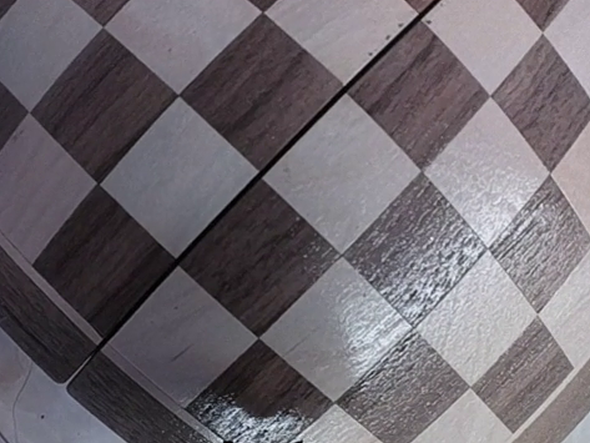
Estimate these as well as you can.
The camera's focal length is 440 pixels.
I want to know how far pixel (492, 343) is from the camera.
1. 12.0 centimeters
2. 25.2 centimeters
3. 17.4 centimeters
1
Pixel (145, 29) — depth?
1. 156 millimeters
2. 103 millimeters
2
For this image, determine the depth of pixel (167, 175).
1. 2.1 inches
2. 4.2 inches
2
